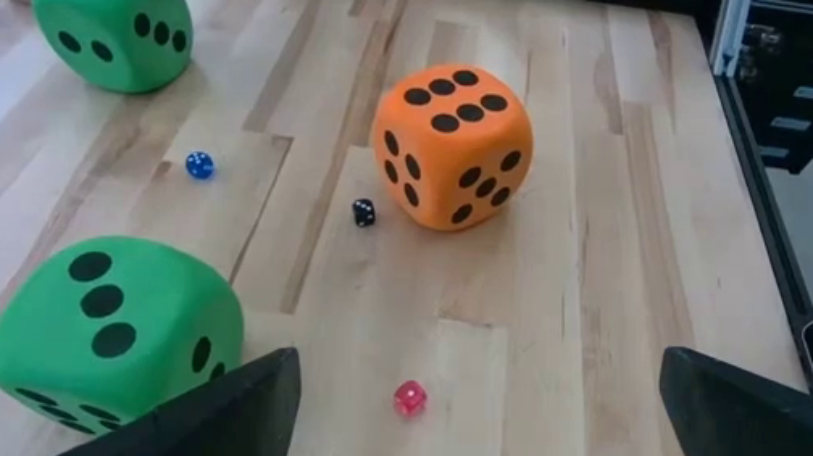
<question>To blur out the green die at (x=118, y=334) for privacy, which half of the image can stay sharp, right or left?</question>
<answer>right</answer>
<question>Suppose the wrist-camera picture is spun 180 degrees. Of the orange die at (x=452, y=134) or the green die at (x=118, y=334), which ends up closer to the image's bottom?</question>
<answer>the orange die</answer>
<question>Would packing the green die at (x=118, y=334) away shrink the tally of items right of the gripper in the camera's view?</question>
<answer>no</answer>
